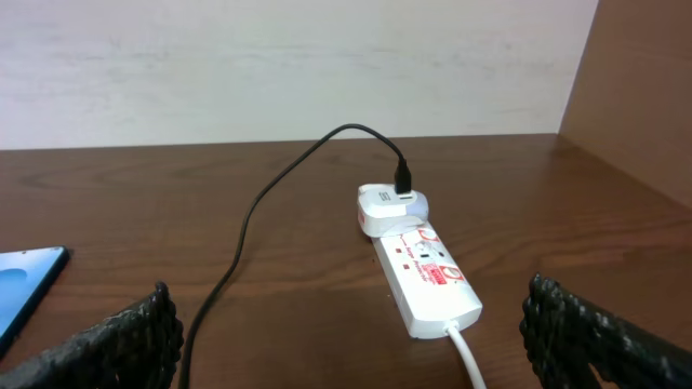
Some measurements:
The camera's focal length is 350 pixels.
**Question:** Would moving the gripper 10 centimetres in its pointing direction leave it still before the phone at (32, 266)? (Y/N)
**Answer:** Y.

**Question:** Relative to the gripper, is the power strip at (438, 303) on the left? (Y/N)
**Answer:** N.

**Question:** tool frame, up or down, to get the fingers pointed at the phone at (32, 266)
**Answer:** down

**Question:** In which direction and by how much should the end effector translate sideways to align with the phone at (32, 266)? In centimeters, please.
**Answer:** left 29.1

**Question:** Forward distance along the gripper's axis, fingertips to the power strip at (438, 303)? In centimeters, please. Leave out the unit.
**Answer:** 15.2

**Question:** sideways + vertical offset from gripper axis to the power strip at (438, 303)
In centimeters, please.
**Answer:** right 7.7 / down 13.0

